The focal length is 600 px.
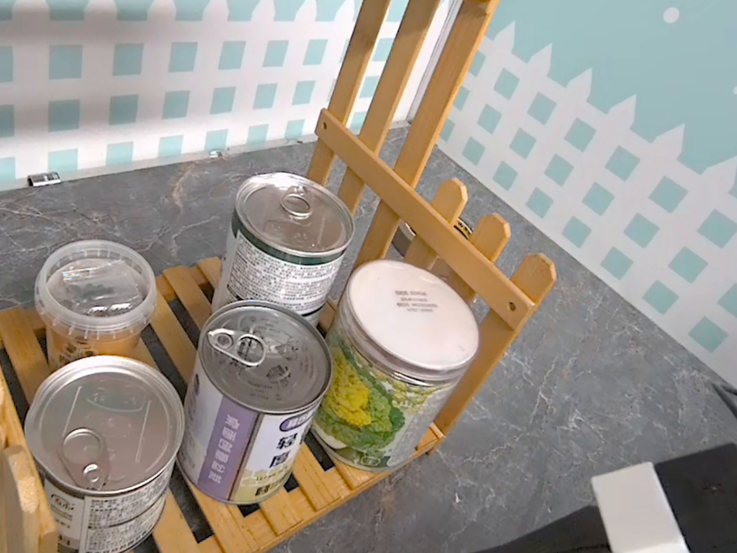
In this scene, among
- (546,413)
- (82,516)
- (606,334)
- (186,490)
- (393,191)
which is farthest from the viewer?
(606,334)

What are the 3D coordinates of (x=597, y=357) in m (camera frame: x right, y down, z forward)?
(0.213, 0.071, 0.617)

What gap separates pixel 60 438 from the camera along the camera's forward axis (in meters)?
0.263

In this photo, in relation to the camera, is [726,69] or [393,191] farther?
[726,69]

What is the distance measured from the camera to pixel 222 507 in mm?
337

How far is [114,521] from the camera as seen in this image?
26.9 centimetres

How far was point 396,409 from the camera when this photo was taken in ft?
1.169

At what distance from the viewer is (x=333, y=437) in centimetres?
38.3

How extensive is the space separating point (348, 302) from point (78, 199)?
0.302m

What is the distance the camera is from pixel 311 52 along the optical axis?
705mm

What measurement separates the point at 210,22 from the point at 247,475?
1.430ft

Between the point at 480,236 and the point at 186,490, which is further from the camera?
the point at 480,236

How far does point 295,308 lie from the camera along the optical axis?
359 millimetres

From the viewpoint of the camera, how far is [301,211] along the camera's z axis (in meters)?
0.368

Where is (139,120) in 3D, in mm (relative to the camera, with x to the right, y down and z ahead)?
(-240, -152, 585)

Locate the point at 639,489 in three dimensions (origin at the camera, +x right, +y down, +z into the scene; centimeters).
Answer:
(8.6, 6.5, 21.3)

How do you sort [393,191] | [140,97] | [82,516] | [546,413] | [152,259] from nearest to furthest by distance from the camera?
[82,516] → [393,191] → [152,259] → [546,413] → [140,97]

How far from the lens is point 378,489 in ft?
1.363

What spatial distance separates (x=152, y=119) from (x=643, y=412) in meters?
0.540

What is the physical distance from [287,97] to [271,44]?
0.253 feet

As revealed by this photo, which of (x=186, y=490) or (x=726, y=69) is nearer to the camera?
(x=186, y=490)

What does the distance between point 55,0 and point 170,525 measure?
1.307 feet

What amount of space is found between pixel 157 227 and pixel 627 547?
17.07 inches
